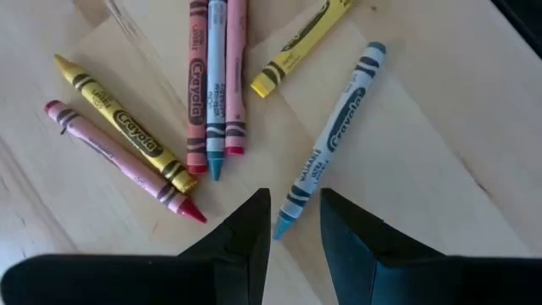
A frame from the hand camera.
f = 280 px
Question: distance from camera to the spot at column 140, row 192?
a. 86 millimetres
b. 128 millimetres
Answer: b

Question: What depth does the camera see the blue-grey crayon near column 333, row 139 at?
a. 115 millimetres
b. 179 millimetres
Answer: a

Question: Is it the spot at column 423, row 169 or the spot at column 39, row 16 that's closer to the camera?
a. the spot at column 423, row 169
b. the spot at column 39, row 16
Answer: a

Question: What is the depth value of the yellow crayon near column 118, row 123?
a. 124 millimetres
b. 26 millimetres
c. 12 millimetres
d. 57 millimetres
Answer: a

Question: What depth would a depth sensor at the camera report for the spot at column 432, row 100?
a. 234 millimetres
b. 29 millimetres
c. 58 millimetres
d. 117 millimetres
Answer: d

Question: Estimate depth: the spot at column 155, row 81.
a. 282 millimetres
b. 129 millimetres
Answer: b

